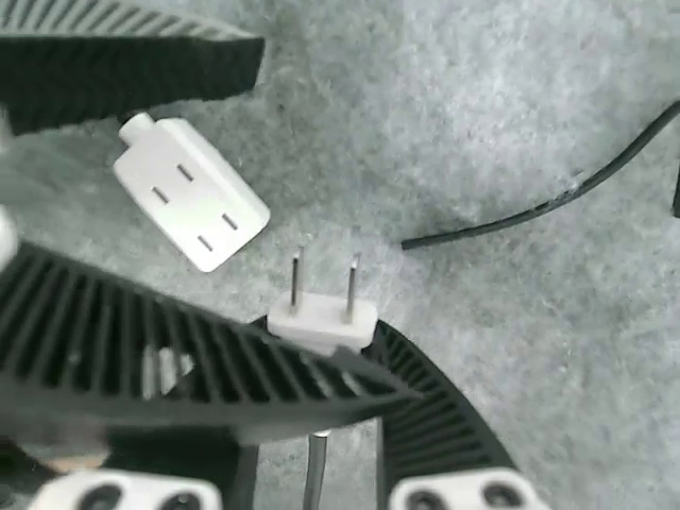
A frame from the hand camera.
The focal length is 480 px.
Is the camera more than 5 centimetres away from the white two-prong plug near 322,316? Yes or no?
Yes.
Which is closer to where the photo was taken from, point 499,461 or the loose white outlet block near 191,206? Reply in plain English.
The closer one is point 499,461.
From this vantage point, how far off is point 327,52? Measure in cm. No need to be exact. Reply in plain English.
It's roughly 17 centimetres from the lens.
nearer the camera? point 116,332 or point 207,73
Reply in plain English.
Going with point 116,332.
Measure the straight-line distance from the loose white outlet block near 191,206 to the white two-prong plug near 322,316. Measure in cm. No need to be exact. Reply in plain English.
Roughly 8 centimetres in a straight line.
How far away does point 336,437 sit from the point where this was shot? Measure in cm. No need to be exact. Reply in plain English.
Somewhere near 22 centimetres.
